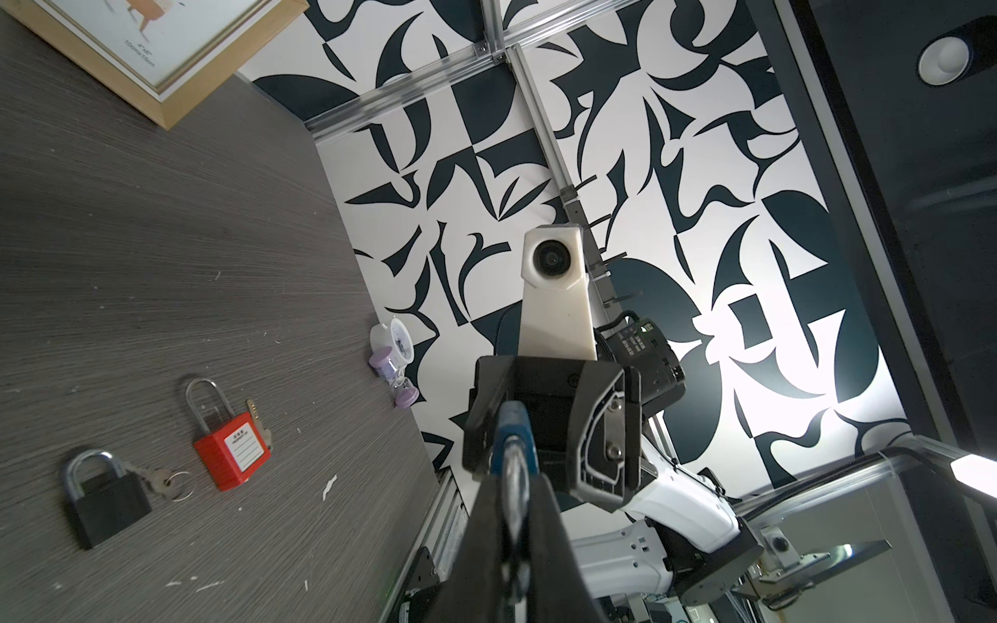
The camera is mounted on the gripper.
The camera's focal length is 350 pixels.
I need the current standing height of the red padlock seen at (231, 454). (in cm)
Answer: 2.0 cm.
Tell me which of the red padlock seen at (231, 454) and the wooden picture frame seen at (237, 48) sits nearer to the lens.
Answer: The red padlock.
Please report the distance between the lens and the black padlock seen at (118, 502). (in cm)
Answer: 21.5 cm.
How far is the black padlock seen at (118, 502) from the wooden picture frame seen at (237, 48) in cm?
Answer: 38.4 cm.
